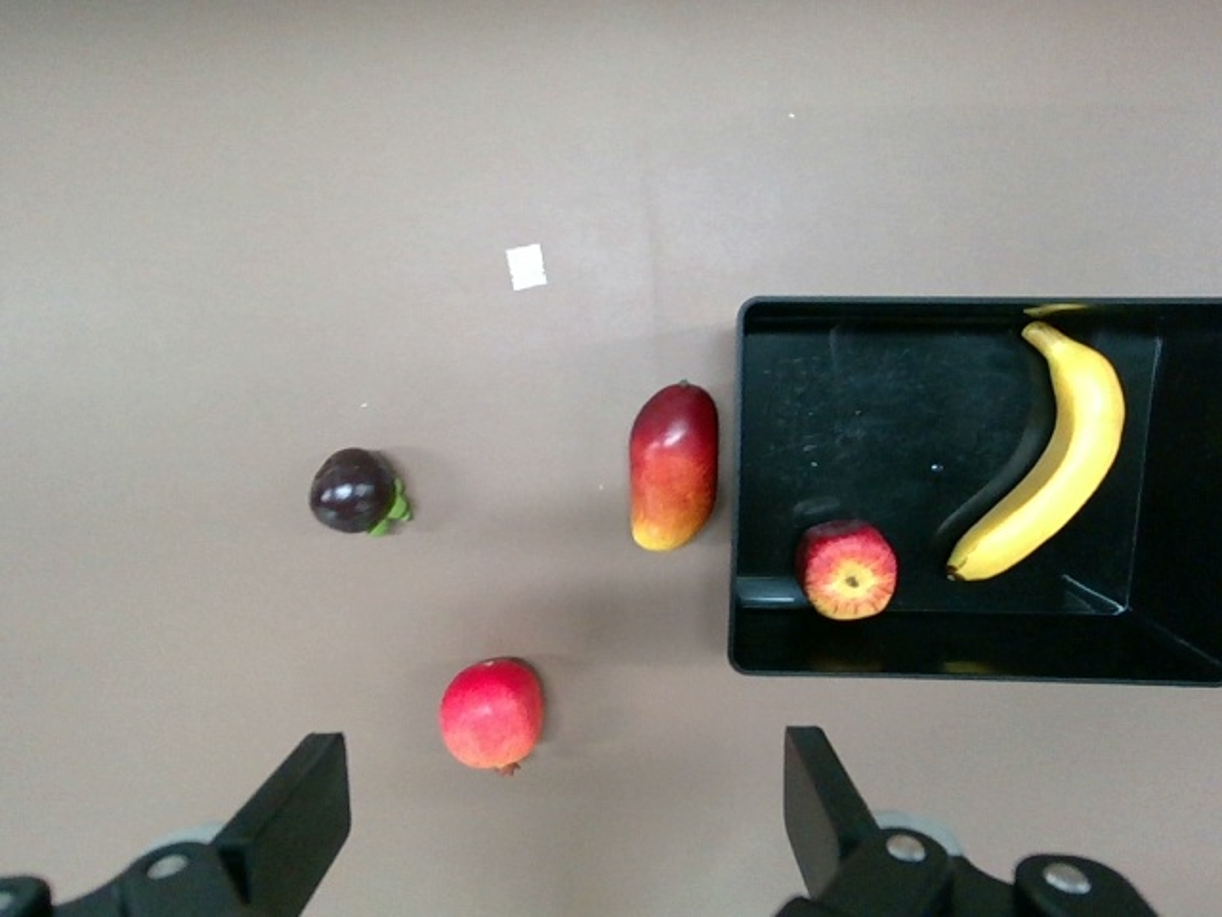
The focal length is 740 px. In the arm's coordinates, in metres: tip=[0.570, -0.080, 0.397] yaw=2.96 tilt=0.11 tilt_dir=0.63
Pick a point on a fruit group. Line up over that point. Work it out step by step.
Fruit group: pixel (673, 447)
Where the gripper would land: (640, 471)
Offset right in the image ≈ 0.022 m
Offset up in the image ≈ 0.017 m
Image right, in the arm's axes = (cos(yaw), sin(yaw)) = (cos(2.96), sin(2.96)) = (-0.984, 0.181)
Image up, in the arm's axes = (-sin(yaw), cos(yaw)) = (-0.181, -0.984)
Move = offset right × image right + offset up × image up = 0.022 × (-0.984, 0.181) + 0.017 × (-0.181, -0.984) = (-0.025, -0.013) m
Target = tip + move = (0.570, -0.080) + (-0.025, -0.013) = (0.545, -0.093) m
Distance to move = √((-0.025)² + (-0.013)²) = 0.028 m
Already lined up (within 0.02 m)? 0.028 ≥ 0.02, so no
